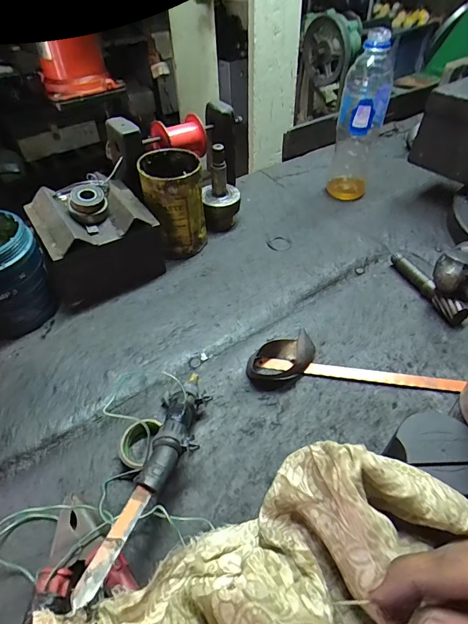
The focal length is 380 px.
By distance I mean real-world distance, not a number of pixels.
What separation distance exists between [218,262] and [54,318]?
0.206 metres

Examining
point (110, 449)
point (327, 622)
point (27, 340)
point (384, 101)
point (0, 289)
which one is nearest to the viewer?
point (327, 622)

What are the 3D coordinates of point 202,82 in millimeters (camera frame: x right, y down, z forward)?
(-79, -578, 969)

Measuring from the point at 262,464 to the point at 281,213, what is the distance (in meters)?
0.384

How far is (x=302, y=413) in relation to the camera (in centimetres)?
34.8

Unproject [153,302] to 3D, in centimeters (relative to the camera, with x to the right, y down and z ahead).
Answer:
(-9.3, -1.1, 44.3)

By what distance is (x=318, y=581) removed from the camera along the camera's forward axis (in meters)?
0.228

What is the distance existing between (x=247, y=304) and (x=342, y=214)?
250 millimetres

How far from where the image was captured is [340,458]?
0.780 ft

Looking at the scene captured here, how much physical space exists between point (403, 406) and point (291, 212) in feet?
1.107

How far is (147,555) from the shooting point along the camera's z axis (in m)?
0.277

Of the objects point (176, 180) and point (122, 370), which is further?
point (176, 180)

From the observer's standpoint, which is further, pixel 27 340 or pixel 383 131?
pixel 383 131

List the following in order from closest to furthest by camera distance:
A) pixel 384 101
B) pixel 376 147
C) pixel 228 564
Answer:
pixel 228 564 < pixel 384 101 < pixel 376 147

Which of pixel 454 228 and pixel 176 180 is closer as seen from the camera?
pixel 176 180

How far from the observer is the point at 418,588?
18.1 centimetres

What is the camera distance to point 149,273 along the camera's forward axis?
46.9 centimetres

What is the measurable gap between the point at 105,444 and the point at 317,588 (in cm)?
19.7

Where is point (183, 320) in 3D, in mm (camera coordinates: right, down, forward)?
(-56, 10, 426)

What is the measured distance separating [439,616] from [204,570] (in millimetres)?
134

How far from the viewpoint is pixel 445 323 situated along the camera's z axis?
41.1cm

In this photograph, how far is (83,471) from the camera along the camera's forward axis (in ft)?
1.032

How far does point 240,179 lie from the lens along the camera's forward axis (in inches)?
26.32
